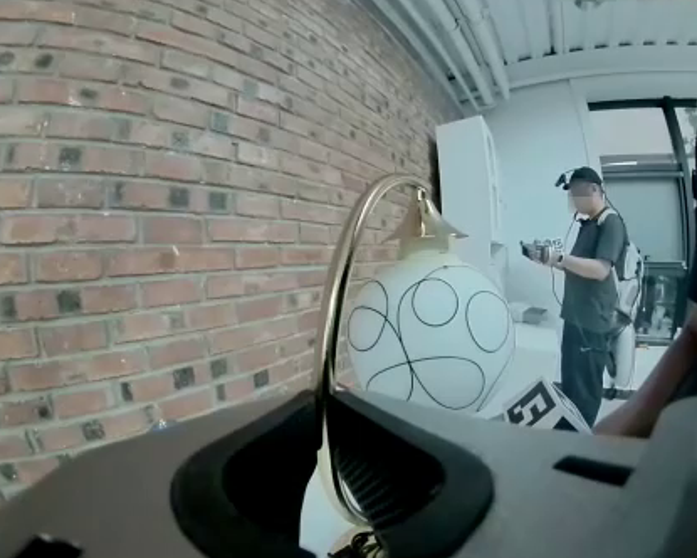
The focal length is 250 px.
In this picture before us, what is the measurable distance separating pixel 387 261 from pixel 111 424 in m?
0.954

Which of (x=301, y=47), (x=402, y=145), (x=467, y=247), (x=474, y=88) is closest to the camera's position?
(x=301, y=47)

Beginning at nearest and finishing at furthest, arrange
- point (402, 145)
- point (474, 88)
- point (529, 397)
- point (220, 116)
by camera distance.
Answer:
point (529, 397) → point (220, 116) → point (402, 145) → point (474, 88)

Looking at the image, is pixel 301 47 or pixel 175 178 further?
pixel 301 47

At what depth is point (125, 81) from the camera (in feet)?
0.910

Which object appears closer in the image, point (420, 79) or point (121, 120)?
point (121, 120)

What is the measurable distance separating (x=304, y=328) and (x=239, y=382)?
223mm

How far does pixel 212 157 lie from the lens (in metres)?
0.439

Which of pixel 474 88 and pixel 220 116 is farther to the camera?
pixel 474 88

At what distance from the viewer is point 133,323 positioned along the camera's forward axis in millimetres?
348

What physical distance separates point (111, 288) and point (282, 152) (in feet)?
1.591

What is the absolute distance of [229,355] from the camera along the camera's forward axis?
1.643ft

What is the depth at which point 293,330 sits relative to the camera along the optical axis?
64.1 centimetres

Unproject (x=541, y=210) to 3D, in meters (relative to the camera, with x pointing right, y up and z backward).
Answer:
(1.558, 0.526, -1.773)

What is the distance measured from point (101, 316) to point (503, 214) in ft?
7.409

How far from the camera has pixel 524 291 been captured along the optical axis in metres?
1.887

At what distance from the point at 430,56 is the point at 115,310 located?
89.83 inches

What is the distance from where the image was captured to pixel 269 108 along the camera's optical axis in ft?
1.744

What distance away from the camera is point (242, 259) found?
51.6cm

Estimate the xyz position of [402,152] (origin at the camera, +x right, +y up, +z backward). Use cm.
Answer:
(25.2, 57.0, -107.0)

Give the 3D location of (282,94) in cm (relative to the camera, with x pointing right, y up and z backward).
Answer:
(-16.1, 48.3, -55.7)

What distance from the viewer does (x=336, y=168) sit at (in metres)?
0.734

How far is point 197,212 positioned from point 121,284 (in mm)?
194
